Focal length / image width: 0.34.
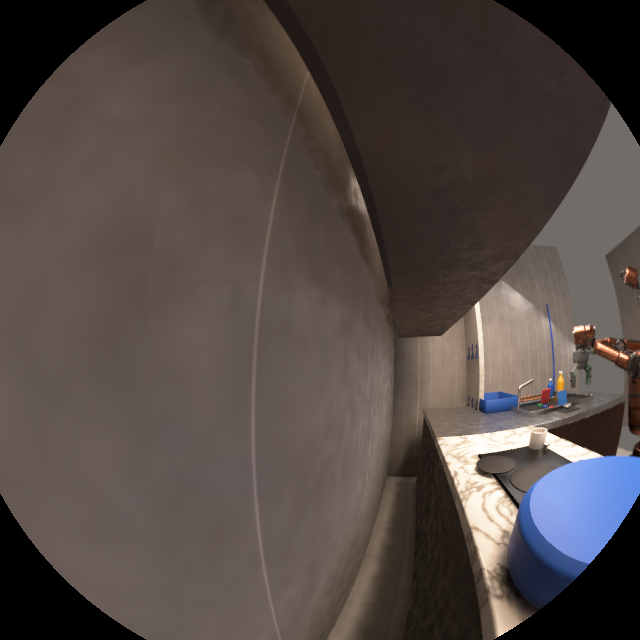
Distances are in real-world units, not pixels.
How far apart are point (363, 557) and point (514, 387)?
2201mm

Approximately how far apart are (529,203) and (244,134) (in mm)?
439

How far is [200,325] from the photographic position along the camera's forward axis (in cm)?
10.6

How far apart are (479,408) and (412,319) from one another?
1173mm

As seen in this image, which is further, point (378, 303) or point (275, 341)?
point (378, 303)

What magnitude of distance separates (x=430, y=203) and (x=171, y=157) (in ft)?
1.168

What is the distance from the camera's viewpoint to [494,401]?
1269 millimetres

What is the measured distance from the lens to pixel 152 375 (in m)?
0.076

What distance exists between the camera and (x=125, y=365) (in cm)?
6.4

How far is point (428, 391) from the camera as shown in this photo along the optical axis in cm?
205.3

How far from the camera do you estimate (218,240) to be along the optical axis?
0.388ft

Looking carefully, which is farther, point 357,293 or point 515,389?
point 515,389

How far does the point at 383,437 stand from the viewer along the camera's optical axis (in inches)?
44.86

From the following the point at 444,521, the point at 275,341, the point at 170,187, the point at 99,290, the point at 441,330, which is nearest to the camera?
the point at 99,290

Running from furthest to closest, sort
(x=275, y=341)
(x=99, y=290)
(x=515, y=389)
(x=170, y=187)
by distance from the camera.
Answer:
(x=515, y=389), (x=275, y=341), (x=170, y=187), (x=99, y=290)

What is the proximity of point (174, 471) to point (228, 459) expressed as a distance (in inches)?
1.63

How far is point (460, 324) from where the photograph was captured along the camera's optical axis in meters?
2.062

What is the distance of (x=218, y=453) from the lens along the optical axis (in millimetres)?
104

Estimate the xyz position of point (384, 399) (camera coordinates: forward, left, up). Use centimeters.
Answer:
(111.6, -35.4, -43.7)

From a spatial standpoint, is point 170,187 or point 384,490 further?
point 384,490

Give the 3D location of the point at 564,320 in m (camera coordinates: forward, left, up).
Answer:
(1.478, -3.011, -0.006)

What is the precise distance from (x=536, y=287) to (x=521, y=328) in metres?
0.604

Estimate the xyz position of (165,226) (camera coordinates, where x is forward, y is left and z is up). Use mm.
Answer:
(82, 76, 46)
